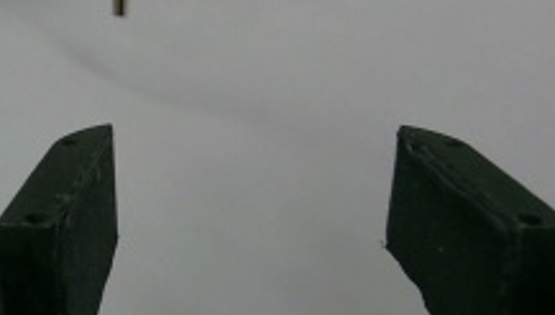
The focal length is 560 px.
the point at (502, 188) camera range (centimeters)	8
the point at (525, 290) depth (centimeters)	8
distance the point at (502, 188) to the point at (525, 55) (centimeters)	20
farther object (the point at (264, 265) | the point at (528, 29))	point at (528, 29)
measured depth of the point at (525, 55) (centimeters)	26
